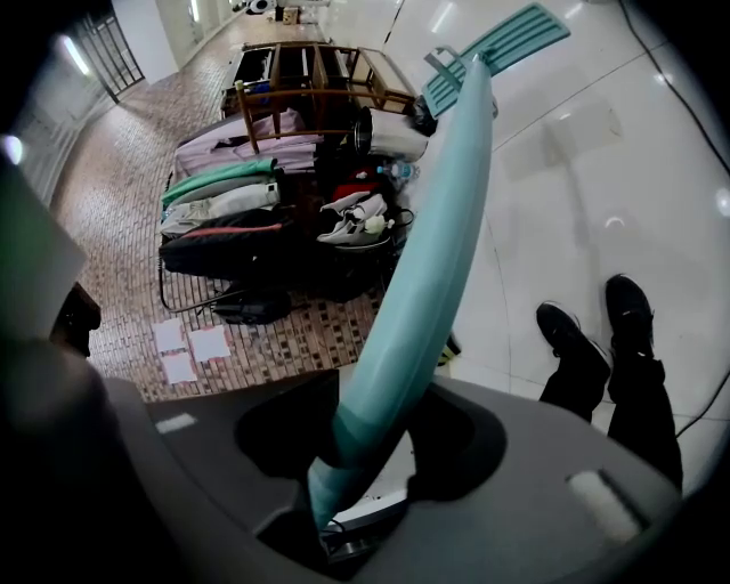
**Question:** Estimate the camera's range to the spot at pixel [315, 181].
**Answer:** approx. 1090 millimeters

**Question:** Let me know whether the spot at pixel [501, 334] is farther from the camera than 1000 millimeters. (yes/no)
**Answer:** no

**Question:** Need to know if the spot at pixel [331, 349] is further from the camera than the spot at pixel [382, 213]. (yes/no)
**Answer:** yes

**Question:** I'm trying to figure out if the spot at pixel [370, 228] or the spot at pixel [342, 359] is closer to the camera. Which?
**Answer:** the spot at pixel [370, 228]

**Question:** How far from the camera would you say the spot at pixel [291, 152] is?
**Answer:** approx. 816 millimeters

